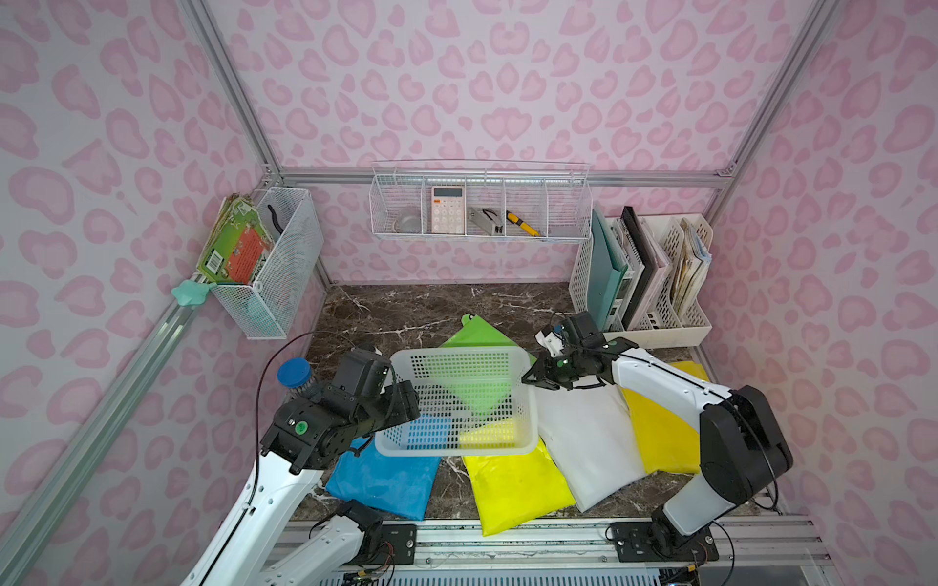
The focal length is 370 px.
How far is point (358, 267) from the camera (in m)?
1.227
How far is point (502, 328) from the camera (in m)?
1.112
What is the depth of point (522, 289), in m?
1.213
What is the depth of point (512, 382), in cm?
95.3
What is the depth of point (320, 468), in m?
0.437
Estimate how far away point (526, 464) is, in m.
0.833
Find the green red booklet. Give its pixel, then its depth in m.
(240, 240), 0.745 m
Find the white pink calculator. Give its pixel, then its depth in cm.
(448, 206), 96.6 cm
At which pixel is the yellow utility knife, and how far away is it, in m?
(510, 216), 1.007 m
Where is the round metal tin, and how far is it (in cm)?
(405, 223), 95.3 cm
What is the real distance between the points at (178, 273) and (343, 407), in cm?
47.5
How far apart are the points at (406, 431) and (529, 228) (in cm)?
61.2
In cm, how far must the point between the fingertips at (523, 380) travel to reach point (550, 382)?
10.0
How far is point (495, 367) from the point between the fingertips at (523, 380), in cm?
10.5
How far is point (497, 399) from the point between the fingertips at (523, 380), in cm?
11.0
